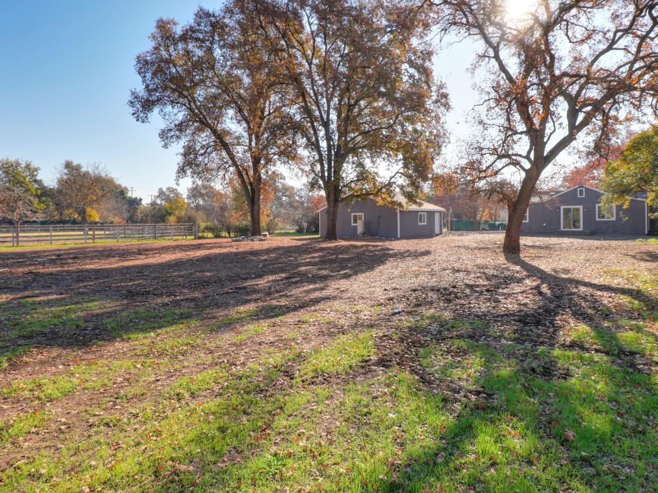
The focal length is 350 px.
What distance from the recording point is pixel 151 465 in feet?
9.84

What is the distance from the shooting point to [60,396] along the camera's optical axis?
167 inches

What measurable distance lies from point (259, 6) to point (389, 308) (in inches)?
796

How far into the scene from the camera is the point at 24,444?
3362mm

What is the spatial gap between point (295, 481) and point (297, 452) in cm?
32

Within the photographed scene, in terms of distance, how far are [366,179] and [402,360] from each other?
18648mm

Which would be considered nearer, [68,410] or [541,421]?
[541,421]

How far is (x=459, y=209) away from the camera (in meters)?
49.4

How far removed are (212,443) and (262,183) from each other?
25.9 metres

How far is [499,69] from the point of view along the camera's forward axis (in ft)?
49.1

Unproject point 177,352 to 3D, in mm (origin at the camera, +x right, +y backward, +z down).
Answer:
(-2256, -5399, 1586)

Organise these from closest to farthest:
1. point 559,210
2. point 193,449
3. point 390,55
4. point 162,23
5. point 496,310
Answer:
point 193,449
point 496,310
point 390,55
point 162,23
point 559,210

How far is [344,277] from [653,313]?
7242mm

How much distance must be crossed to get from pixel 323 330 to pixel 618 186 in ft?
63.1

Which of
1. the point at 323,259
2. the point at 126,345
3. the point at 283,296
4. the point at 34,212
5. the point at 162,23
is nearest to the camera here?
the point at 126,345

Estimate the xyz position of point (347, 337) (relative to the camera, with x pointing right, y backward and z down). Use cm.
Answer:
(30, -566, 146)

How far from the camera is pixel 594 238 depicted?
24.9 metres

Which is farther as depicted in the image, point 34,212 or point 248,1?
point 34,212

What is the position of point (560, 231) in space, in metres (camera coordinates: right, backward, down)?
(21.35, -31.54, -1.37)

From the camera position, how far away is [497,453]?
9.49 ft

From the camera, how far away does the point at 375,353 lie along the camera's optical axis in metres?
5.02

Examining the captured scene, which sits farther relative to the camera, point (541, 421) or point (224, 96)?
point (224, 96)

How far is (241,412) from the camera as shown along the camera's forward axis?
3720 mm
